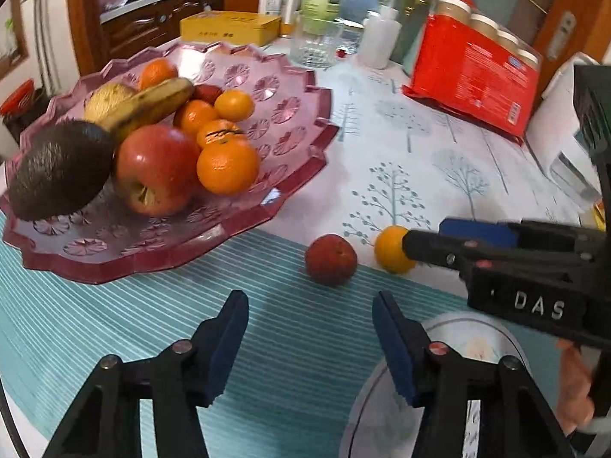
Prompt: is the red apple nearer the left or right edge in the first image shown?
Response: left

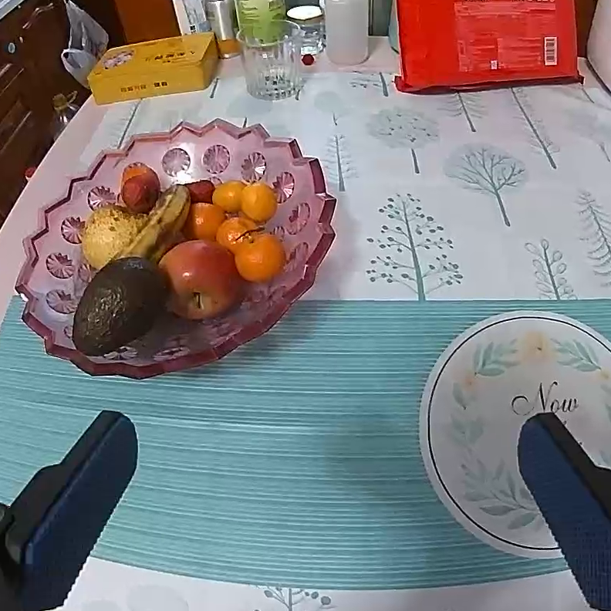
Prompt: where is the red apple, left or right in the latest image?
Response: left

